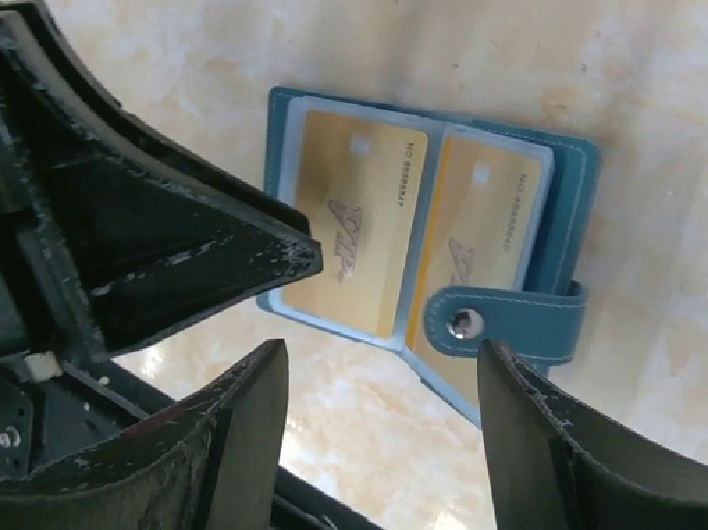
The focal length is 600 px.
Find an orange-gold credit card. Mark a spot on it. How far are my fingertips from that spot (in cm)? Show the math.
Where the fingertips would meet: at (382, 350), depth: about 14.9 cm
Orange-gold credit card: at (362, 157), depth: about 24.2 cm
Forward = object depth - fingertip depth = 24.2 - 14.9 = 9.3 cm
Right of the fingertips: about -1.0 cm
Down from the fingertips: about -6.4 cm
Straight-line distance = sqrt(forward^2 + right^2 + down^2) = sqrt(9.3^2 + (-1.0)^2 + (-6.4)^2) = 11.3 cm
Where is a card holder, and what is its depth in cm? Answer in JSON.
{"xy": [530, 317], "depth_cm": 18.4}
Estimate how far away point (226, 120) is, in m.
0.281
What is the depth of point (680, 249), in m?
0.211
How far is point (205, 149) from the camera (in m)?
0.289
